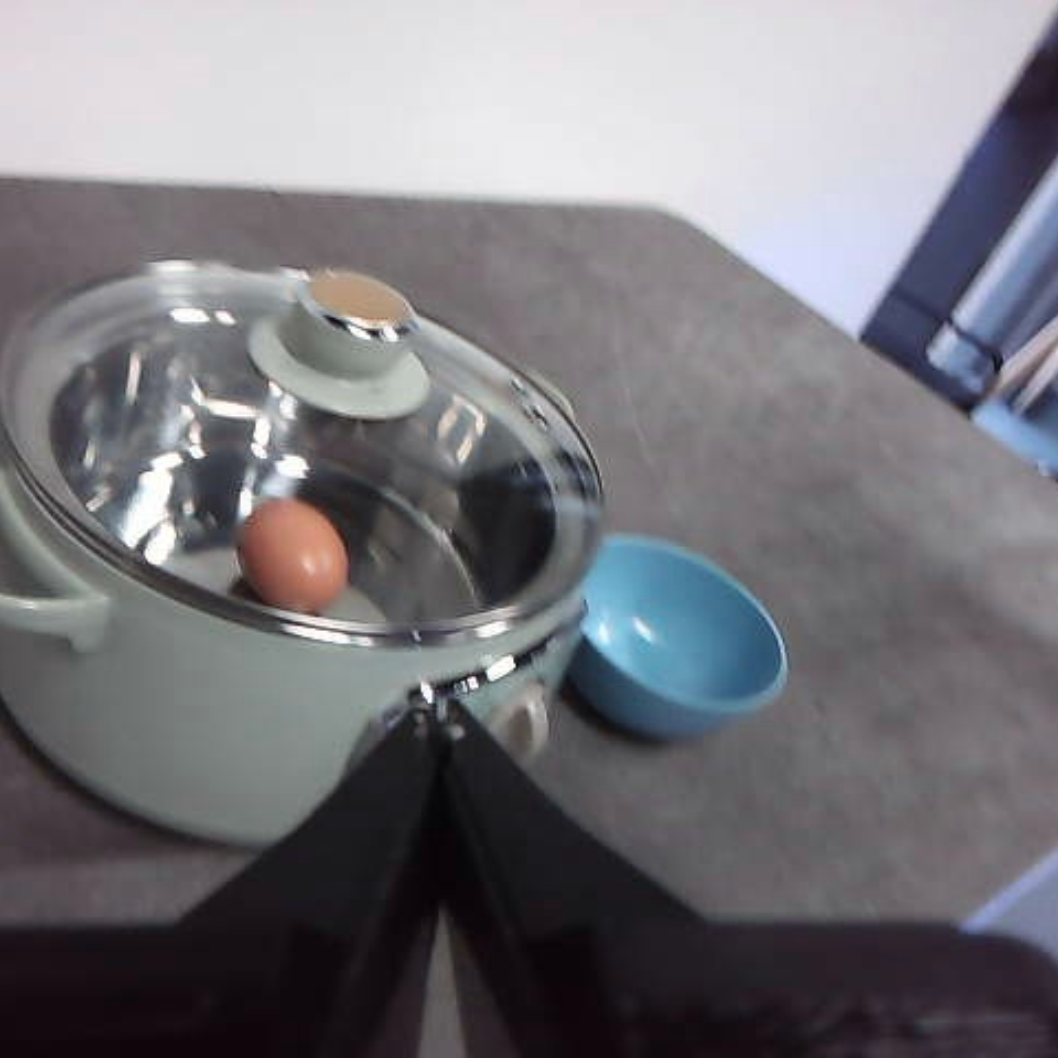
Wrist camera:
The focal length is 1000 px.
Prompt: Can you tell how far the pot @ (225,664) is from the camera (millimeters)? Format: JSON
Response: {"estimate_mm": 314}

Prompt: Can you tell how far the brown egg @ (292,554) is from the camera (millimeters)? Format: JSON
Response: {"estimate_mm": 413}

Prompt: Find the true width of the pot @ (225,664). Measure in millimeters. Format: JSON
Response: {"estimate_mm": 215}

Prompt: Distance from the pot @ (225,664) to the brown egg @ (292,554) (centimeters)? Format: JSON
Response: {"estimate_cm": 10.4}

